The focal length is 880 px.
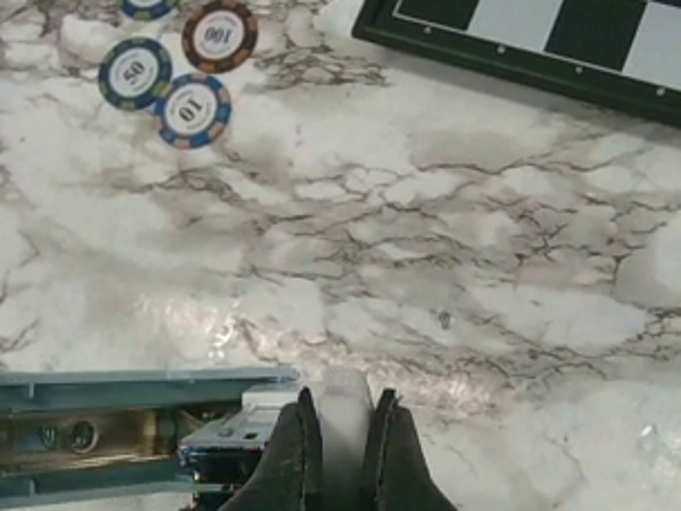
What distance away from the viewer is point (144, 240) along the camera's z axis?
1.421 ft

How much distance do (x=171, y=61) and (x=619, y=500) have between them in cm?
30.1

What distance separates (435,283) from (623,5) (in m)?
0.145

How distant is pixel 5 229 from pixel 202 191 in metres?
0.107

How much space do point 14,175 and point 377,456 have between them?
1.289 ft

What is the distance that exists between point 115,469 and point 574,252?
9.50 inches

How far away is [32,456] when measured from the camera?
19.2 centimetres

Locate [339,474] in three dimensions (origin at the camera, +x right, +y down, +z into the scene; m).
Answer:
(0.000, 0.028, 0.113)

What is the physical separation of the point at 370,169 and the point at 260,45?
0.090m

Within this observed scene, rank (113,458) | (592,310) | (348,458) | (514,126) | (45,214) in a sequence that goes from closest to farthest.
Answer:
(348,458), (113,458), (592,310), (514,126), (45,214)

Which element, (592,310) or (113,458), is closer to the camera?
(113,458)

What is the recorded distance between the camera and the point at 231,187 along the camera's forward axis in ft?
1.408

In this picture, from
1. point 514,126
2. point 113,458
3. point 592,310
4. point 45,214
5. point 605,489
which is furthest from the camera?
point 45,214

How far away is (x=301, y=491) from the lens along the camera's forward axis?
10.3 centimetres

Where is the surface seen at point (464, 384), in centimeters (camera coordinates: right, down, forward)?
(5.4, 5.6, 37.4)

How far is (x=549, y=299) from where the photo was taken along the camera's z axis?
37.5 cm

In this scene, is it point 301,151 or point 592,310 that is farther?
point 301,151

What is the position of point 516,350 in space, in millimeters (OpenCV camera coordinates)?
(76, 41, 372)

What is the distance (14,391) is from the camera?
0.191 metres

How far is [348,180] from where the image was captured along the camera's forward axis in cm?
41.5

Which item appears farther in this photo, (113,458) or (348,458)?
(113,458)

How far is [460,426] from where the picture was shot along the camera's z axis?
36.9 centimetres

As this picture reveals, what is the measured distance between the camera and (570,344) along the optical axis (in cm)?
36.7
